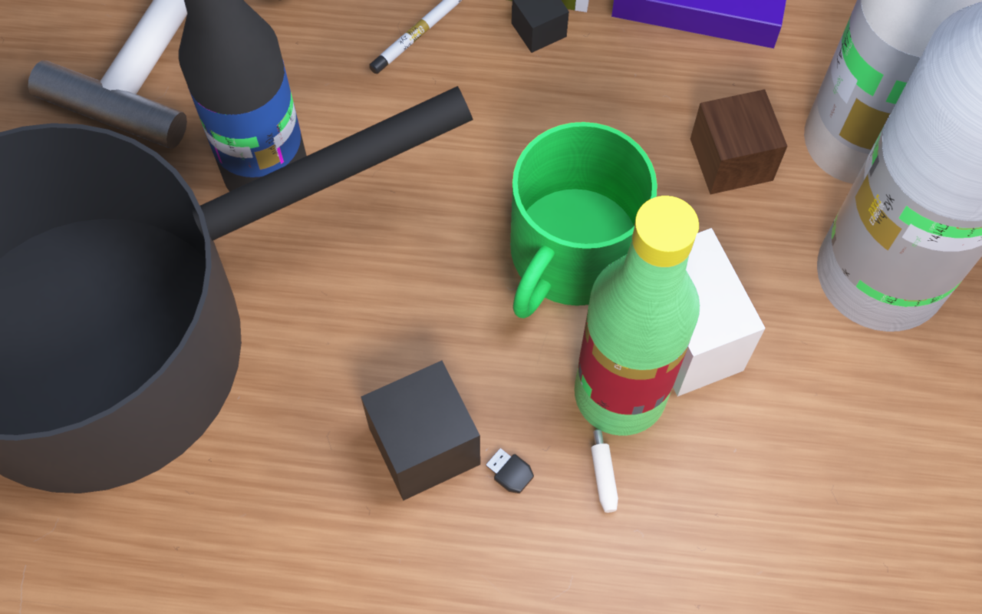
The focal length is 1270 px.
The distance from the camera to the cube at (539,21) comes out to 90.1 cm.
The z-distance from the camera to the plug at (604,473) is 78.5 cm.
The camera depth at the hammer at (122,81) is 88.7 cm.
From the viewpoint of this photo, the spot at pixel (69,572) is 77.1 cm away.
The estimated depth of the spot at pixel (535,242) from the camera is 78.7 cm.
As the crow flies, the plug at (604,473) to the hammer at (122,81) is 43.0 cm.
